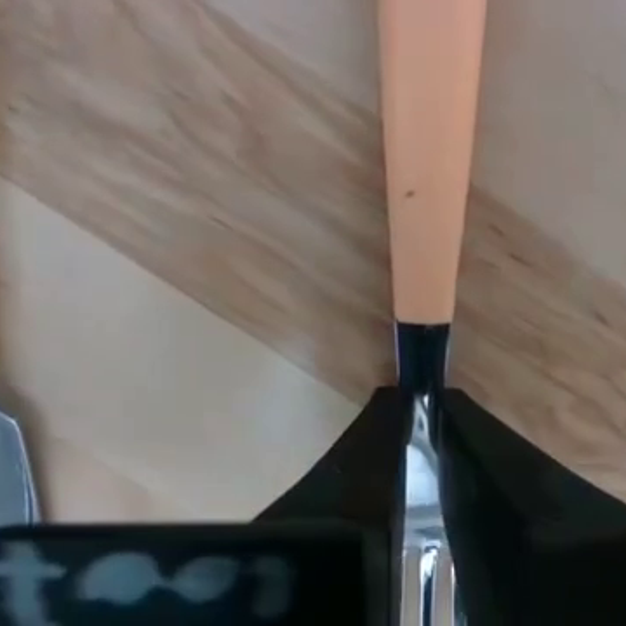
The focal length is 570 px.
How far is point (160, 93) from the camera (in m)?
0.085
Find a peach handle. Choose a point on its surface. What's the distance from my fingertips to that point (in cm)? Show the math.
Where the fingertips would meet: at (426, 417), depth ≈ 11.0 cm
Peach handle: at (430, 28), depth ≈ 7.4 cm
Forward = object depth - fingertip depth = 7.4 - 11.0 = -3.6 cm
Right of the fingertips ≈ -0.3 cm
Down from the fingertips ≈ -5.7 cm
Total distance = sqrt(forward^2 + right^2 + down^2) = sqrt((-3.6)^2 + (-0.3)^2 + (-5.7)^2) = 6.7 cm
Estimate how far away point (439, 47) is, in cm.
7.5
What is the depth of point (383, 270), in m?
0.090
